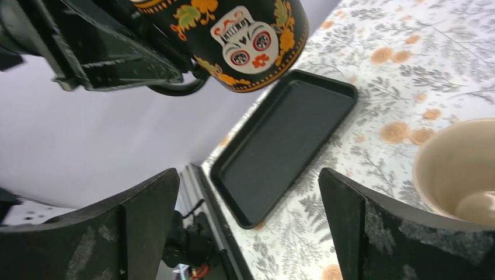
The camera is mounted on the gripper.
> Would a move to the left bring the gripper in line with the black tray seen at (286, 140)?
no
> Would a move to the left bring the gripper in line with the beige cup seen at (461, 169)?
no
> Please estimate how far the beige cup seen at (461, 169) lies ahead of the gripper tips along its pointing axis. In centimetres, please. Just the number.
5.3
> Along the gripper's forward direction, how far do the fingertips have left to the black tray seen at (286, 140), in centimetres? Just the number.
27.2
